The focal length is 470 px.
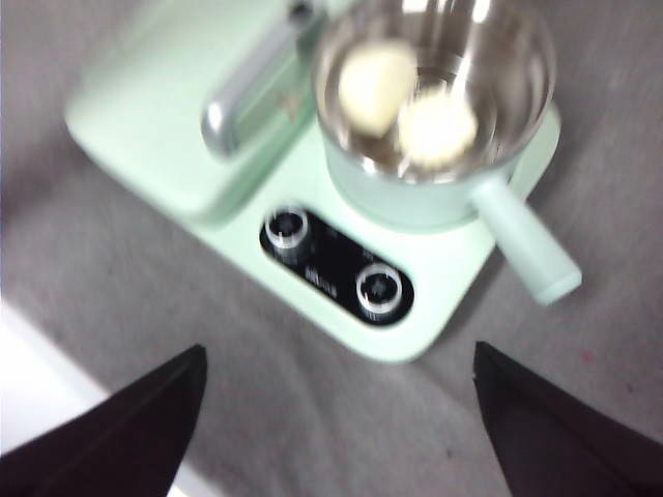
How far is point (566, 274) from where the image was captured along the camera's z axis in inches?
10.81

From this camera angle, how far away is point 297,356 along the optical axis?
0.390 metres

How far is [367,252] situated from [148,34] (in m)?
0.264

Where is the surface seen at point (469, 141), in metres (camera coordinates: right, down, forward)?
(0.087, -0.071, 0.314)

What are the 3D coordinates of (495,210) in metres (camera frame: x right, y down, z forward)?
(0.101, -0.024, 0.302)

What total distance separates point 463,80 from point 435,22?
0.044 meters

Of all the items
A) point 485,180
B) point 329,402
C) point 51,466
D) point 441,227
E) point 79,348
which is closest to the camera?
point 51,466

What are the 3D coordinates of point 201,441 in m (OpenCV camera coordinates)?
(-0.110, 0.154, 0.372)

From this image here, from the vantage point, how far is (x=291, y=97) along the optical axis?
37.4 centimetres

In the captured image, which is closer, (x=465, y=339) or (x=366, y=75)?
(x=366, y=75)

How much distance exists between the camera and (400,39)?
0.335 metres

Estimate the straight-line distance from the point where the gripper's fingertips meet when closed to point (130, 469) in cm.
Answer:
5.5

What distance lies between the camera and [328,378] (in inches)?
15.04

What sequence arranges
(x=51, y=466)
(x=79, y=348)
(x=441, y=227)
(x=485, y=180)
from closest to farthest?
(x=51, y=466) → (x=485, y=180) → (x=441, y=227) → (x=79, y=348)

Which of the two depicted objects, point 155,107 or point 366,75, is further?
point 155,107

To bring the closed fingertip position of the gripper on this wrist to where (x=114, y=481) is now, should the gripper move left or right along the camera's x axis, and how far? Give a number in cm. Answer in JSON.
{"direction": "left", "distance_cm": 4.0}

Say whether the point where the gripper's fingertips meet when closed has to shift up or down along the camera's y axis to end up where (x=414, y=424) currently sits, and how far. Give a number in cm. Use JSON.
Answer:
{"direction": "down", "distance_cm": 10.8}

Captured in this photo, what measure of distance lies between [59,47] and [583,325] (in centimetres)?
60.2

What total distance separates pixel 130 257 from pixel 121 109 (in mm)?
132

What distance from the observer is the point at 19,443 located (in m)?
0.382

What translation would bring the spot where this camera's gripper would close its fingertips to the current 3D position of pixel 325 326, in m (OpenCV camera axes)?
(-0.011, 0.029, 0.220)

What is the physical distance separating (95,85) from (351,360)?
310 mm

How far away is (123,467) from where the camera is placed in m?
0.084

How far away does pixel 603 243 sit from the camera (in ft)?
1.325

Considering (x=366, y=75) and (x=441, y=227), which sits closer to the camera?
(x=366, y=75)

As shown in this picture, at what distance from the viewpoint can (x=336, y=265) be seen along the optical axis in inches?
13.96

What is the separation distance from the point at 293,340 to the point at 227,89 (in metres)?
0.205
